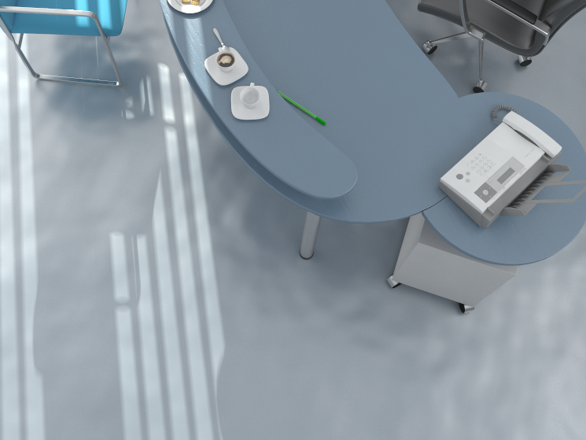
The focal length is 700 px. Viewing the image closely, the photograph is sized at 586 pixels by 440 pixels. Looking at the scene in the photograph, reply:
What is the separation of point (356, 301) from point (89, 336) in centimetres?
109

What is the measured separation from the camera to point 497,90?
3270 millimetres

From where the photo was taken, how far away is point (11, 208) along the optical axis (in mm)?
2994

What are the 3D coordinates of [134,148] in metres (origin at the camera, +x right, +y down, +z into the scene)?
(-0.70, -0.32, 3.11)

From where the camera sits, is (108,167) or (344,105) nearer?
(344,105)

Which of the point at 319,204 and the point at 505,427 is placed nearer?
the point at 319,204

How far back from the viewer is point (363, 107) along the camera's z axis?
236 cm

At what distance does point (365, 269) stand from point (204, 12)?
1.27m

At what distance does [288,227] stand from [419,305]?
65 cm

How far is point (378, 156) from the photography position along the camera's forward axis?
7.57 ft

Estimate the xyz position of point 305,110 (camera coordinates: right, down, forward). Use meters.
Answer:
(0.04, -0.37, 2.34)

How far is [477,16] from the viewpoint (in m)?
2.88

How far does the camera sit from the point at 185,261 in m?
2.95

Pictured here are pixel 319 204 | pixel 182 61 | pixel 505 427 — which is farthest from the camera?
pixel 505 427

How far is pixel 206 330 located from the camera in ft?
9.38

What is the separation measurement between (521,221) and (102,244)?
1.70 meters

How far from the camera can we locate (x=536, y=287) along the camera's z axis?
2968mm

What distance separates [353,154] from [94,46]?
1.59 m

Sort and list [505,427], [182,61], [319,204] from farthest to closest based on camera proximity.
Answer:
[505,427]
[182,61]
[319,204]

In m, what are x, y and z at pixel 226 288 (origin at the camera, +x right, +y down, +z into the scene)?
(-0.27, 0.28, 2.92)

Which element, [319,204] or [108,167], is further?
[108,167]

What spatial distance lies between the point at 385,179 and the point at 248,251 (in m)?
0.89

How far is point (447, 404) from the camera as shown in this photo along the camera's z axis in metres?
2.80
